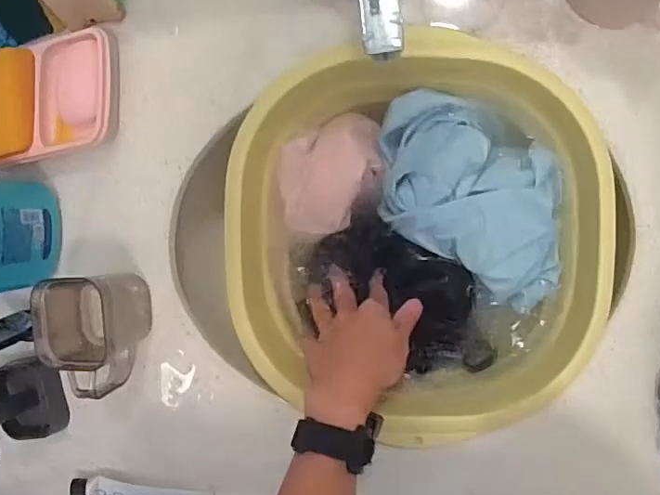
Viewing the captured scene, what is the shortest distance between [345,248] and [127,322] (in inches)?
8.61

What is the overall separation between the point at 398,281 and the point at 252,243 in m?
0.139

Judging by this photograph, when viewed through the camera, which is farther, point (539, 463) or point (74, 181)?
point (74, 181)

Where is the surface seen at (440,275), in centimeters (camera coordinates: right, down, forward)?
(10.2, 2.6, 51.9)

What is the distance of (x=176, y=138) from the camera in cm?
51.2

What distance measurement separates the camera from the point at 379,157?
0.528 metres

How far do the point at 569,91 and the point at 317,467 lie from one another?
1.229 ft

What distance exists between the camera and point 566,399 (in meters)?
0.464

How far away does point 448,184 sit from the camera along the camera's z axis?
0.502 metres

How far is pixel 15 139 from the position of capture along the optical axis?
47.4 centimetres

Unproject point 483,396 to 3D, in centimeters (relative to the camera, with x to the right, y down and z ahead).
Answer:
(13.7, 13.3, 48.6)

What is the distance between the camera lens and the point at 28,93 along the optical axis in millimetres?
479

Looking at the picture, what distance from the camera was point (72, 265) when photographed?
0.529 metres

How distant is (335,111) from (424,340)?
0.234m

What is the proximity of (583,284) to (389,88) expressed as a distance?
0.855ft

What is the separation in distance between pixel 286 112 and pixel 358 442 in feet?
1.004

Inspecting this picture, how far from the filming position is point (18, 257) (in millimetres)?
449

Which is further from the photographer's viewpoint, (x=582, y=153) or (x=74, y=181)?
(x=74, y=181)

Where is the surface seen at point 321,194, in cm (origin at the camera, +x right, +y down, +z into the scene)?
(-0.8, -4.9, 52.7)

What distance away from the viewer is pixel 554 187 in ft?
1.631
